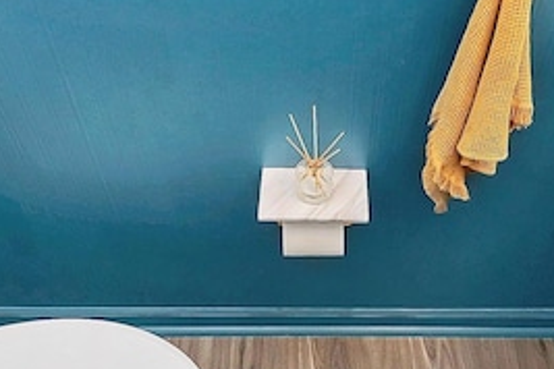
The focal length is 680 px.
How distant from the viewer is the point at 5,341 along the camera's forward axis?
1.23 meters

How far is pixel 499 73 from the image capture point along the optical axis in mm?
951

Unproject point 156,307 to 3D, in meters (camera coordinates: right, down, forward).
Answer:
(-0.28, 0.29, 1.65)

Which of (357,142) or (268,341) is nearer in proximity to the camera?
(357,142)

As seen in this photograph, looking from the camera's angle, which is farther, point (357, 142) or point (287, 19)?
point (357, 142)

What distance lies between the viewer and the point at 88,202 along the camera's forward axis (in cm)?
140

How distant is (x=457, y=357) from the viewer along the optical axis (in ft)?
5.36

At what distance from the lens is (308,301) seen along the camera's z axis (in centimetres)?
162

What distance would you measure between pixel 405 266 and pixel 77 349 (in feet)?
2.27

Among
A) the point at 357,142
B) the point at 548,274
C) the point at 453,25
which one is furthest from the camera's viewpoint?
the point at 548,274

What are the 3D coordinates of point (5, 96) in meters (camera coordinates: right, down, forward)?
(-0.46, -0.15, 1.20)

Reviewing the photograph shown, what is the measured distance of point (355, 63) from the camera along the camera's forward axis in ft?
3.65

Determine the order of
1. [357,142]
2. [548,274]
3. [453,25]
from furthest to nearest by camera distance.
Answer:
[548,274] → [357,142] → [453,25]

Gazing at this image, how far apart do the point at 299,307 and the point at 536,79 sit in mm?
792

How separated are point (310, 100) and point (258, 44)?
0.15 metres

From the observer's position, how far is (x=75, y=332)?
4.01 ft

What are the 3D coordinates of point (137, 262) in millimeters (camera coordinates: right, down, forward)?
(-299, 166, 1526)

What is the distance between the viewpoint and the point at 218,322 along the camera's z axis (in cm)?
168

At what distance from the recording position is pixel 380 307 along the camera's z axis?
1618mm

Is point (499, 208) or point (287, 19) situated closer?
point (287, 19)

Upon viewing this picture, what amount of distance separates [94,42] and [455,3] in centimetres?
57

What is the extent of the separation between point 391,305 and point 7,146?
35.5 inches

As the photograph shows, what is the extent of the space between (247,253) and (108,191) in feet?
1.06
